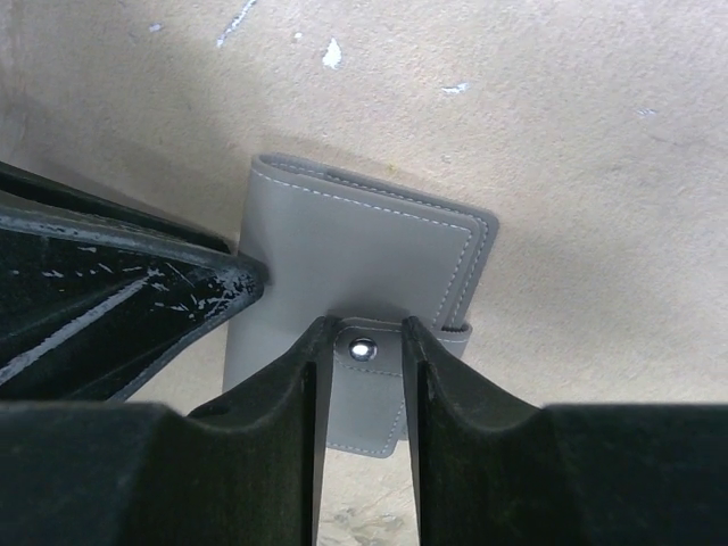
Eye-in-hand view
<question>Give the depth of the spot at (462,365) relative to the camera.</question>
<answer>roughly 10.1 cm</answer>
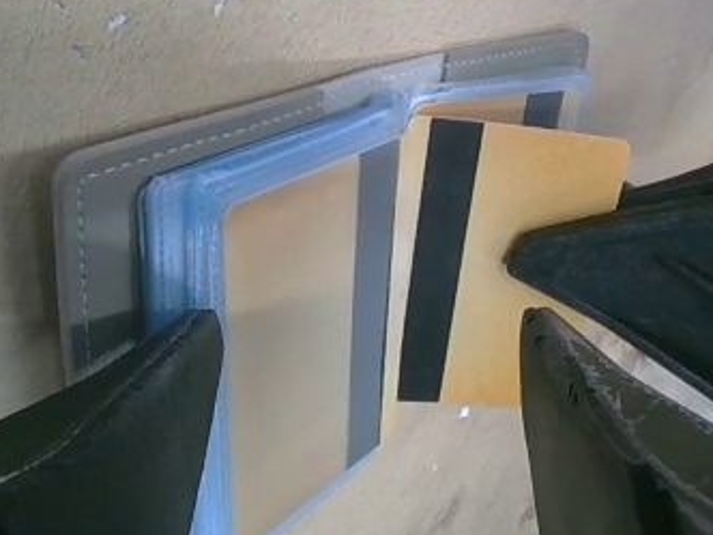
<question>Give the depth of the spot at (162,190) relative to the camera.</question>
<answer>roughly 14.2 cm</answer>
